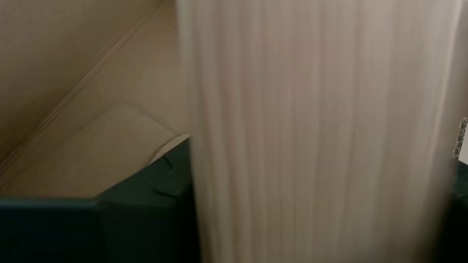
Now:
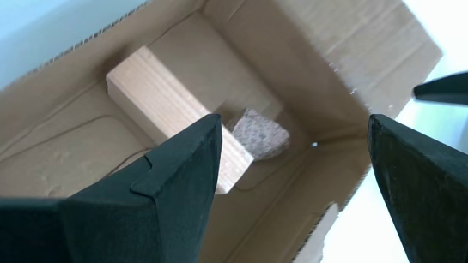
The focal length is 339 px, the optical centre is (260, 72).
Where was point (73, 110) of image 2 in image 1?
[73, 111]
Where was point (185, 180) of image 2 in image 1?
on the gripper
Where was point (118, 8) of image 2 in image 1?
out of view
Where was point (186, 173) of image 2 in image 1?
on the gripper
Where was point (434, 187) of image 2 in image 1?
on the gripper
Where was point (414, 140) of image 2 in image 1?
on the gripper
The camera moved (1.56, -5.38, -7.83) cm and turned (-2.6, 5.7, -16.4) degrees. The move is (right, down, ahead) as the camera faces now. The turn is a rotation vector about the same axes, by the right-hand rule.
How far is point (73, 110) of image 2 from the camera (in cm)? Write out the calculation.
Match in image 1: (73, 111)
Lens distortion: small
Without the rotation = (73, 111) rotated by (2.6, -5.7, 16.4) degrees = (25, 35)
Shift in y = 35 − 110 = -75 px
Pixels from centre = 35 − 72 = -37 px
Depth = (focal length × move down − pixels from centre × move ahead) / shift = (339 × (-5.38) − (-37) × (-7.83)) / (-75) = (-1823.82 − 289.71) / (-75) = -2113.53 / (-75) = 28.2 cm
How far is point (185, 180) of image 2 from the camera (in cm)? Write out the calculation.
Match in image 1: it moves with the camera, so can't triangulate
Estimated depth ≈ 7.4 cm
